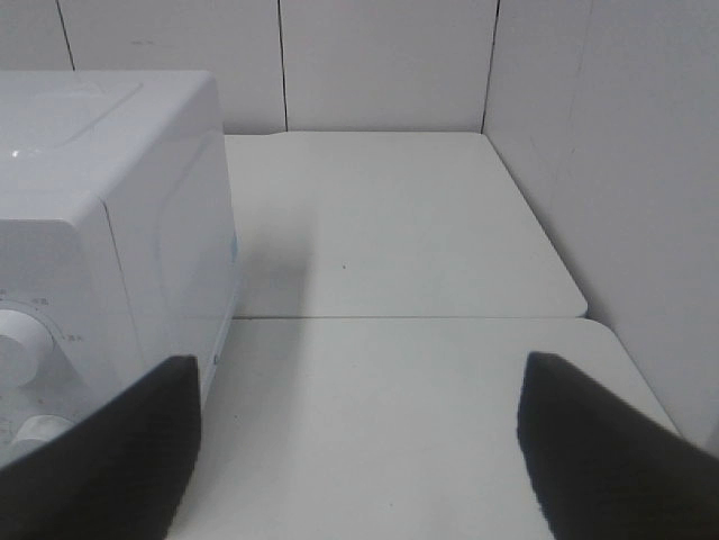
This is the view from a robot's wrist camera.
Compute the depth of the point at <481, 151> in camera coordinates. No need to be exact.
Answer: About 1.05 meters from the camera.
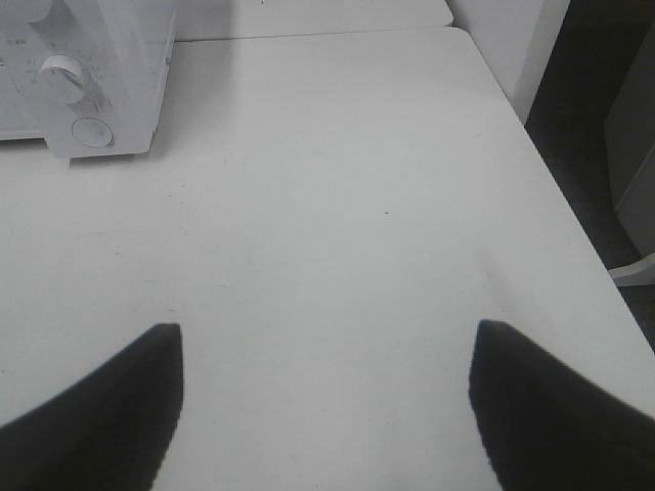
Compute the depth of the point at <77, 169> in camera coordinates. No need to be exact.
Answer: About 0.52 meters from the camera.
